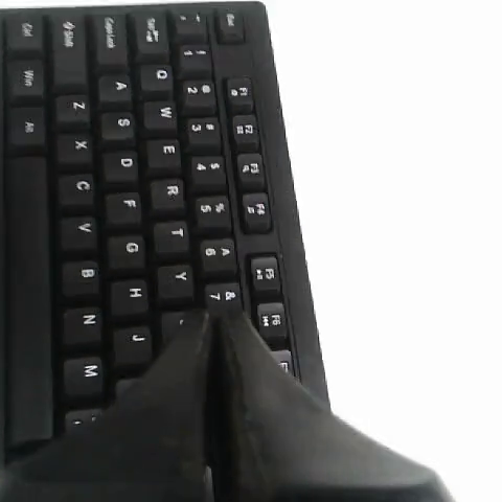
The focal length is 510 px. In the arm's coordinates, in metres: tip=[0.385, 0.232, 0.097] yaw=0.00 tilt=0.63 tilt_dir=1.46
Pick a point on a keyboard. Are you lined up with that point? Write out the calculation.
Keyboard: pixel (129, 198)
Going straight down, the gripper lands at: (185, 372)
Error right in the image ~ -0.028 m
Error up in the image ~ 0.071 m
Image right, in the arm's axes = (cos(yaw), sin(yaw)) = (cos(0.00), sin(0.00)) = (1.000, 0.000)
Image up, in the arm's axes = (-sin(yaw), cos(yaw)) = (0.000, 1.000)
Move = error right * image right + error up * image up = -0.028 * (1.000, 0.000) + 0.071 * (0.000, 1.000) = (-0.028, 0.071) m
New position = tip + move = (0.385, 0.232) + (-0.028, 0.071) = (0.357, 0.303) m
Distance to move = sqrt((-0.028)**2 + 0.071**2) = 0.076 m
Lined up (within 0.02 m)? 0.076 >= 0.02, so no
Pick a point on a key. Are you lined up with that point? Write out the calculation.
Key: pixel (133, 345)
Going straight down, the gripper lands at: (185, 372)
Error right in the image ~ -0.022 m
Error up in the image ~ 0.009 m
Image right, in the arm's axes = (cos(yaw), sin(yaw)) = (cos(0.00), sin(0.00)) = (1.000, 0.000)
Image up, in the arm's axes = (-sin(yaw), cos(yaw)) = (0.000, 1.000)
Move = error right * image right + error up * image up = -0.022 * (1.000, 0.000) + 0.009 * (0.000, 1.000) = (-0.022, 0.009) m
New position = tip + move = (0.385, 0.232) + (-0.022, 0.009) = (0.363, 0.241) m
Distance to move = sqrt((-0.022)**2 + 0.009**2) = 0.024 m
Lined up (within 0.02 m)? 0.024 >= 0.02, so no
